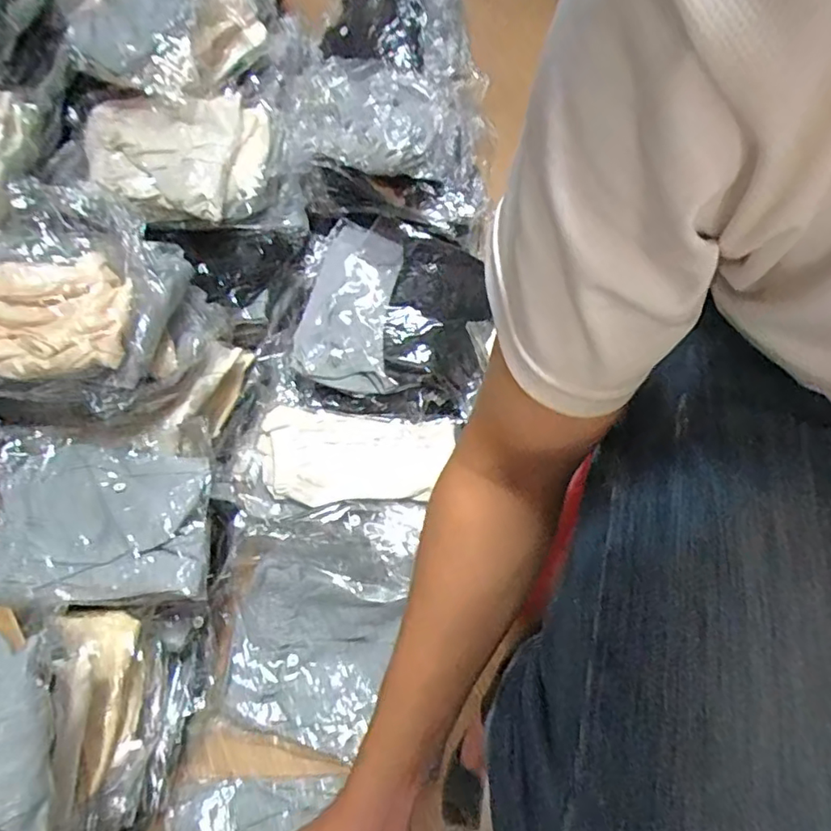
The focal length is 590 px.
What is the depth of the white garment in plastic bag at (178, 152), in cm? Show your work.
Opposite edges: (84, 150), (270, 150)
Actual size ≈ 26.4 cm
Size in pixels = 270 − 84 = 186 px
Distance = focal length × actual size / size in pixels = 590 × 26.4 / 186 = 83.7 cm
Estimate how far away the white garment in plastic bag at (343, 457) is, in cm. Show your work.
Opposite edges: (256, 442), (448, 458)
Actual size ≈ 24.3 cm
Size in pixels = √((448 − 256)² + (458 − 442)²) = 193 px
Distance = focal length × actual size / size in pixels = 590 × 24.3 / 193 = 74.3 cm
